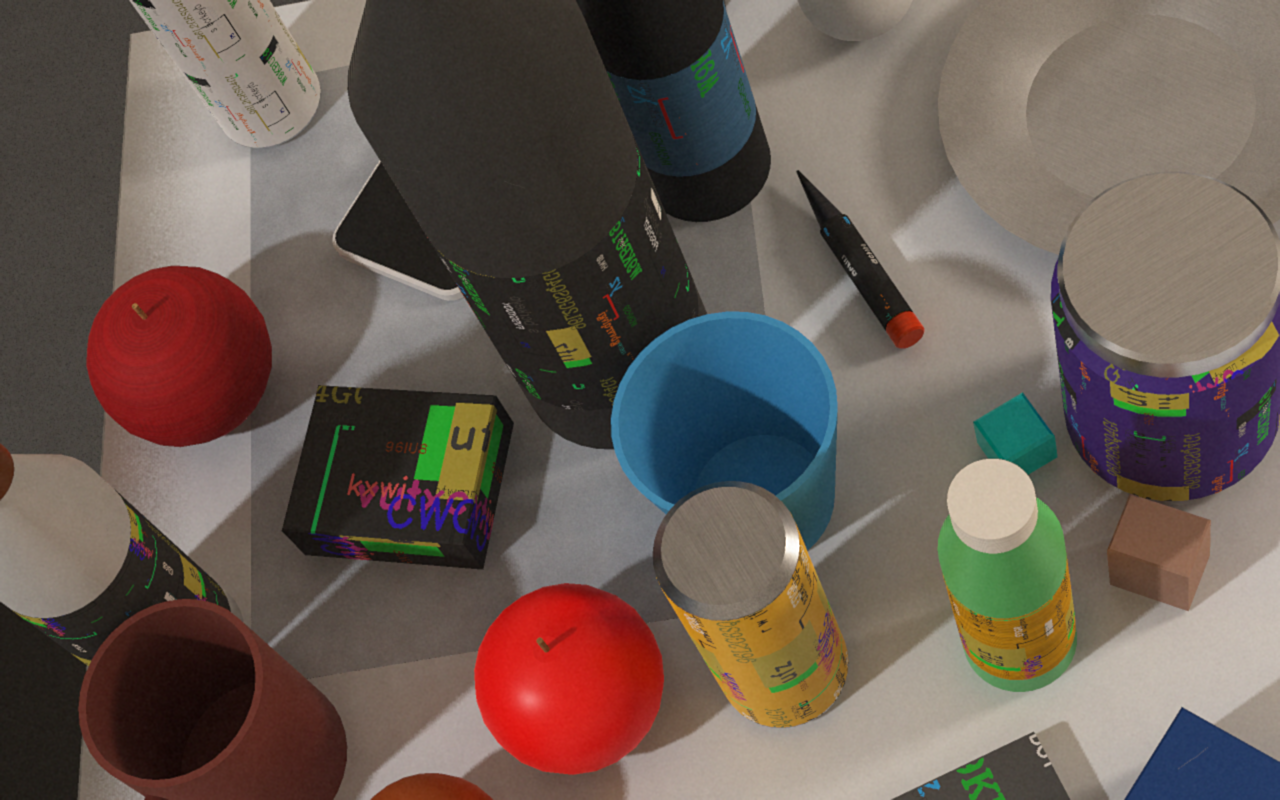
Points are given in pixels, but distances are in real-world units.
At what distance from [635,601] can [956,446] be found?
0.150 m

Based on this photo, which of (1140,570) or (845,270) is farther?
(845,270)

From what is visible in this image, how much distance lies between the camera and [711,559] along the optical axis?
2.496 feet

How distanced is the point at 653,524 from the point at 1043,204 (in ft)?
0.716

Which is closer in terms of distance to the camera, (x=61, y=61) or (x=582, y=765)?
(x=582, y=765)

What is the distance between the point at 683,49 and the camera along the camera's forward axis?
869mm

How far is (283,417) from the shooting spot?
986 mm

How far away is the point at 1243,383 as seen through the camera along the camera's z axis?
78.6 centimetres

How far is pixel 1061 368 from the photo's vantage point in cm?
83.6

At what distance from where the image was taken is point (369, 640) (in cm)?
92.7

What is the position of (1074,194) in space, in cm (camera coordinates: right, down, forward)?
(18.9, -8.9, 93.9)

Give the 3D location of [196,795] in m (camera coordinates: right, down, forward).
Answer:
(-0.170, 0.151, 0.826)

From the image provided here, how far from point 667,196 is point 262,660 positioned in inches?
11.19

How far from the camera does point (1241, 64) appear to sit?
0.950m

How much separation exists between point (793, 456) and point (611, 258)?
0.147m

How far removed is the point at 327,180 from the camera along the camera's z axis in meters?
1.039

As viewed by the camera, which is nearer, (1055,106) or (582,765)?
(582,765)
